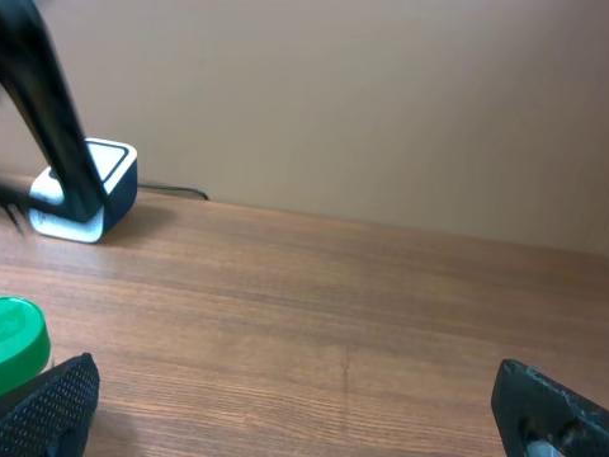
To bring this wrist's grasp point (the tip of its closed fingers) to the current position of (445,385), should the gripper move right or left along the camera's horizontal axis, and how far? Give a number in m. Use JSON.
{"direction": "right", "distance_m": 0.124}

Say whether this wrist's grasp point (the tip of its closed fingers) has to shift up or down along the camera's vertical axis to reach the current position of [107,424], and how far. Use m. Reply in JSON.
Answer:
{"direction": "down", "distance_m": 0.098}

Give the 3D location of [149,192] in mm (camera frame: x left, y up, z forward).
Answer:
(236, 55, 618)

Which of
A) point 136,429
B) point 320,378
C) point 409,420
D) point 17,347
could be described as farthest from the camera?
point 320,378

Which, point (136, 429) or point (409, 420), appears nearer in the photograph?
point (136, 429)

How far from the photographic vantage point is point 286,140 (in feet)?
1.936

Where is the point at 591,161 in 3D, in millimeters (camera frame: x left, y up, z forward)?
(-415, 96, 598)

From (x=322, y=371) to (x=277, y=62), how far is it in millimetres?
395

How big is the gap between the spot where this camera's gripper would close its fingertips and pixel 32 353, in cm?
19.7

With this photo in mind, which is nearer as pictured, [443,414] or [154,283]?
[443,414]

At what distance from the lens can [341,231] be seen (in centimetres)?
59.5

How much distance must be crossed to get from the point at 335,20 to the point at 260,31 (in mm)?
96

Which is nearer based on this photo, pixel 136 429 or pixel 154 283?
pixel 136 429

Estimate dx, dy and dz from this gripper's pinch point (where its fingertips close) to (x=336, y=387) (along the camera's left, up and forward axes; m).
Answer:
(-0.028, -0.094, 0.239)

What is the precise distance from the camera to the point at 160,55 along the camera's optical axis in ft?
1.770

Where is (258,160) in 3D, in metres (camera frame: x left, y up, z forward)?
(0.068, 0.100, 0.605)

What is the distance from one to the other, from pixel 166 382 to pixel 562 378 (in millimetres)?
354

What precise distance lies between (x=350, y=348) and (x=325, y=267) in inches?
5.46

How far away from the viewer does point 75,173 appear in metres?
0.148

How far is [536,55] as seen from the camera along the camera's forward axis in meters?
0.535

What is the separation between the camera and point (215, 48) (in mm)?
535

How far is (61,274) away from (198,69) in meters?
0.313

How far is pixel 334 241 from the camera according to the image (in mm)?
563

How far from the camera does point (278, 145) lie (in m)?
0.593

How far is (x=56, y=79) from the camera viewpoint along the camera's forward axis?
128 mm

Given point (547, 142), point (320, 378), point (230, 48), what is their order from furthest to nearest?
point (547, 142) → point (230, 48) → point (320, 378)

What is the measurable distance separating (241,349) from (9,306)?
17.8 cm
